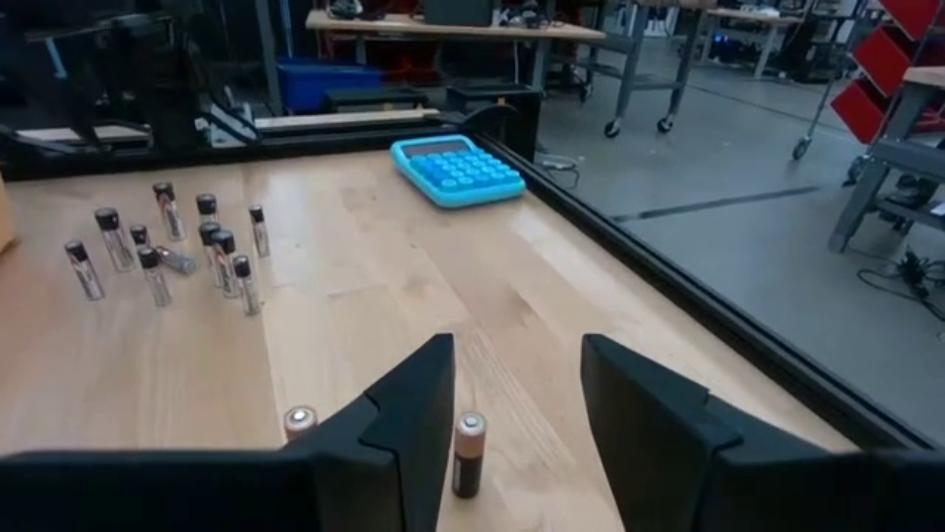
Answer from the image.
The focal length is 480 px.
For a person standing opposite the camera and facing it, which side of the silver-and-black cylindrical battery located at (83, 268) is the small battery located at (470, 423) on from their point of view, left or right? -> left
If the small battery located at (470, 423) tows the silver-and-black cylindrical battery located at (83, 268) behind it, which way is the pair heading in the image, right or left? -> right
